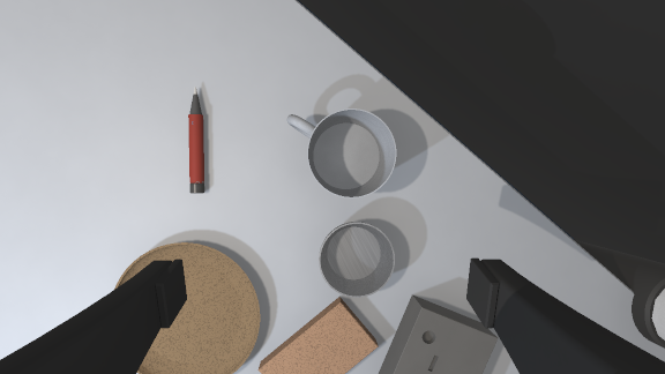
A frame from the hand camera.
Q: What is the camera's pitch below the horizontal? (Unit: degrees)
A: 87 degrees
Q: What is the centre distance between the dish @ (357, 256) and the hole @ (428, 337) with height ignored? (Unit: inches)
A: 4 inches
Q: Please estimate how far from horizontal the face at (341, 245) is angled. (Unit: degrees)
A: 0 degrees
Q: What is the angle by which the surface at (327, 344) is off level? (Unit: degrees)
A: 0 degrees
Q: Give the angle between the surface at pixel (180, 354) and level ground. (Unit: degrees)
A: 0 degrees
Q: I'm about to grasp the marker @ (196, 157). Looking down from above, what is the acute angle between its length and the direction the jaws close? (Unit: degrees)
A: 90 degrees
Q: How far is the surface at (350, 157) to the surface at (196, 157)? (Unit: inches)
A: 6 inches
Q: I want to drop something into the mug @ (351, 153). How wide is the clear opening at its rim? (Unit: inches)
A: 3 inches
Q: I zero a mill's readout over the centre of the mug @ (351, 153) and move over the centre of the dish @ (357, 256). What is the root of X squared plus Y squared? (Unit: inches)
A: 4 inches
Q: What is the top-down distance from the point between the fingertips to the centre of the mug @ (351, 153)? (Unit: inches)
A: 2 inches
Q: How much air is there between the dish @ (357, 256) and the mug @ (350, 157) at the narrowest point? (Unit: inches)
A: 1 inch
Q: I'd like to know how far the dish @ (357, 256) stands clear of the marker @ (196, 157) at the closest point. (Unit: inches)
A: 5 inches
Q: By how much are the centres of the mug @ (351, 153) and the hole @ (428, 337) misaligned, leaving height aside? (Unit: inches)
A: 8 inches
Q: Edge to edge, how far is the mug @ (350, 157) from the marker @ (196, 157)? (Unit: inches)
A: 4 inches
